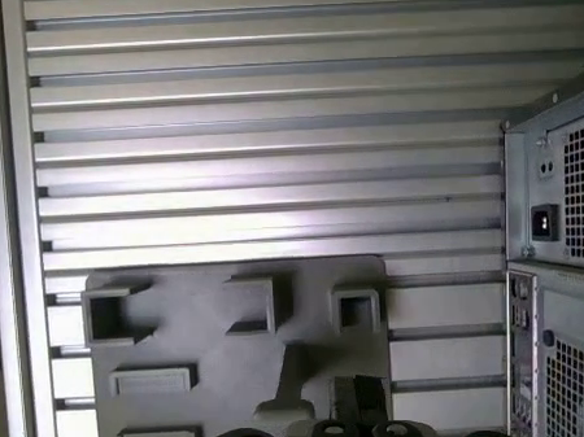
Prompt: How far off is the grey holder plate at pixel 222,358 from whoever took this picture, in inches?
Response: 14.5 inches.

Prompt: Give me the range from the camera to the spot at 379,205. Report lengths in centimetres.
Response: 37.3 centimetres.

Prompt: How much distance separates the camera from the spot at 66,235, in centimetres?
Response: 38.4 centimetres.

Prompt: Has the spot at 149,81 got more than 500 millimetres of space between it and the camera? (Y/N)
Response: N.

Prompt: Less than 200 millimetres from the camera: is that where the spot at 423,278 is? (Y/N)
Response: N.

